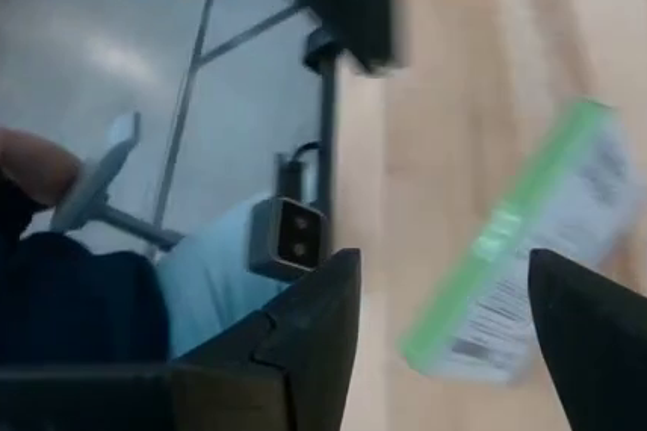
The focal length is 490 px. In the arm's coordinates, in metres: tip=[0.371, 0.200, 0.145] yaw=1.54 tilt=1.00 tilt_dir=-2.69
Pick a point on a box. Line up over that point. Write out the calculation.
Box: at (567, 209)
Where the gripper would land: (614, 352)
Gap right in the picture ≈ 0.008 m (measured parallel to the ground, though from here the point appears left of the landing spot)
Gap up in the picture ≈ 0.044 m
Picture right, in the arm's axes = (cos(yaw), sin(yaw)) = (cos(1.54), sin(1.54)) = (0.031, 1.000)
Picture up, in the arm's axes = (-sin(yaw), cos(yaw)) = (-1.000, 0.031)
Move = gap right * picture right + gap up * picture up = 0.008 * (0.031, 1.000) + 0.044 * (-1.000, 0.031) = (-0.044, 0.009) m
Target = tip + move = (0.371, 0.200) + (-0.044, 0.009) = (0.327, 0.209) m
Distance to move = sqrt((-0.044)^2 + 0.009^2) = 0.045 m
Lined up to begin with (within 0.02 m)? 0.045 >= 0.02, so no
